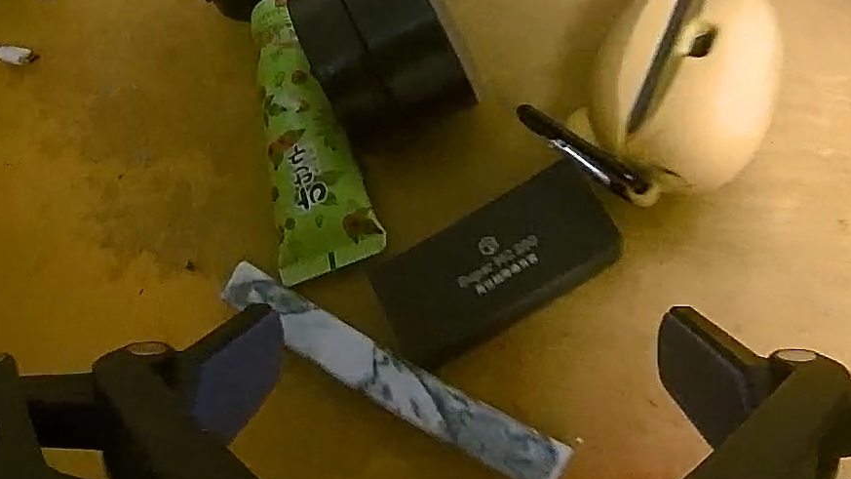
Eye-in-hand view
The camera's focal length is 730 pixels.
- Imagine someone sliding the cream pouch over to the flat black box seen at <494, 260>. Right or left, in the image?
= left
- Assess: is the flat black box seen at <494, 260> too wide for a finger spread of 50 millimeters? Write 1 for yes and 0 for no.
= 0
- With respect to the picture, does the flat black box seen at <494, 260> head down or up to reach the black round case seen at <391, 46>?
= up
- The black round case seen at <391, 46> is the destination. Which way should the cream pouch be pushed: left or right?
= left
- Relative to the cream pouch, is the green tube on the left or the right in the image?
= left
- Say whether the green tube appears up or down from the flat black box seen at <494, 260> in the image.
= up
